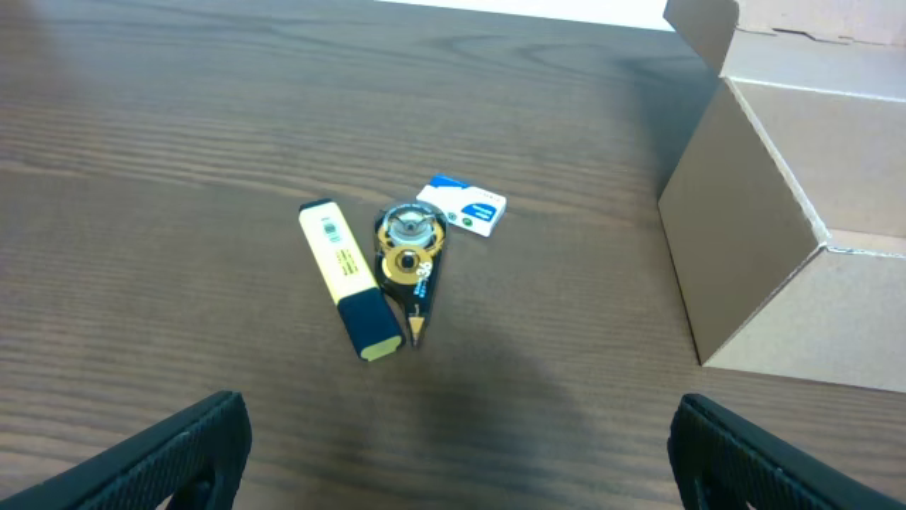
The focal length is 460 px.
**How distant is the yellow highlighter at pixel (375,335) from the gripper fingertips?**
About 143mm

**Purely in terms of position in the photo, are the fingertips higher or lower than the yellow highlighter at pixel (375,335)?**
Lower

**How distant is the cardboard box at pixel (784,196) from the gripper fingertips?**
About 189mm

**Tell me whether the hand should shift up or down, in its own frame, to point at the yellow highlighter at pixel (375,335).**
Down

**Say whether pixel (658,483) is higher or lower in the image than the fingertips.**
Lower

